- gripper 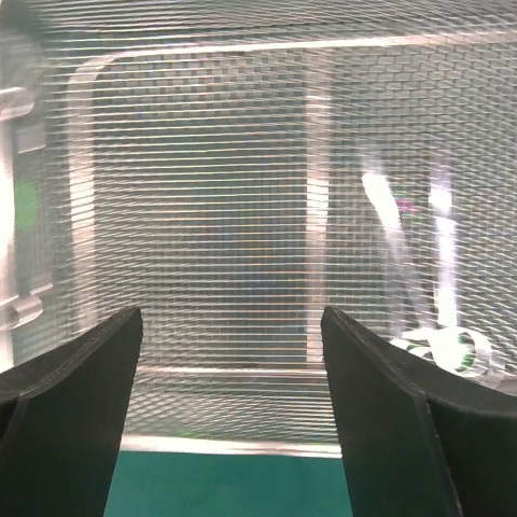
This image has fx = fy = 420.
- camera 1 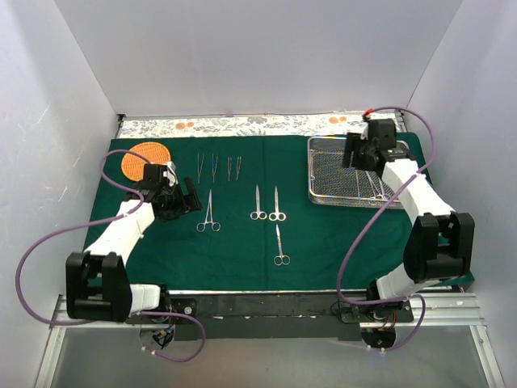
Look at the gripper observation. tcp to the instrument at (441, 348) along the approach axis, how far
5.0 centimetres
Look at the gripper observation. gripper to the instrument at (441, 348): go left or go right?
right
